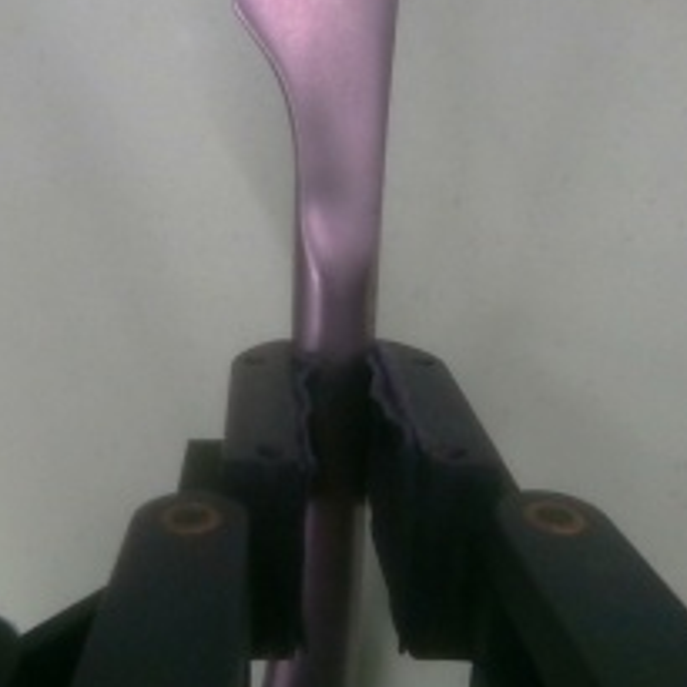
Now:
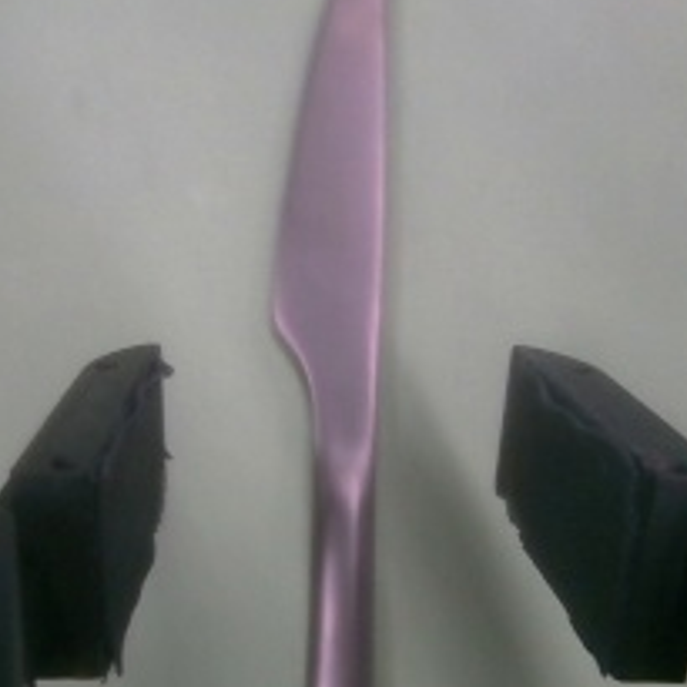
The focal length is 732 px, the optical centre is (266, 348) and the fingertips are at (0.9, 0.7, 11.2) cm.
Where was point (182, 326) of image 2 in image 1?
[175, 172]
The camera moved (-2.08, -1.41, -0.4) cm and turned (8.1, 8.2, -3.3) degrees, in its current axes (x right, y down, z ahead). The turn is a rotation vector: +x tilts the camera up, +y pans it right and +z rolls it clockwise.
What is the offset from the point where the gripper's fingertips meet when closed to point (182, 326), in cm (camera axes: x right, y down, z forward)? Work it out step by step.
Match in image 1: (175, 172)
Lens distortion: small
Without the rotation = (175, 172) rotated by (-8.1, -8.2, 3.3) degrees = (77, 267)
Disparity in x = 77 − 182 = -105 px
Pixels from centre = 77 − 266 = -189 px
Depth = (focal length × move right − pixels from centre × move ahead) / disparity = (732 × (-2.08) − (-189) × (-0.4)) / (-105) = (-1522.56 − 75.6) / (-105) = -1598.16 / (-105) = 15.2 cm
Right of the camera = (x − centre x) × depth / focal length = (182 − 266) × 15.2 / 732 = -1.7 cm
Down from the camera = (y − centre y) × depth / focal length = (326 − 348) × 15.2 / 732 = -0.5 cm
From the fingertips = (right, down, depth) − fingertips = (-1.7, -0.5, 15.2) − (0.9, 0.7, 11.2) = (-2.6, -1.2, 4.0) cm
If I closed now, would that point be between the fingertips? no
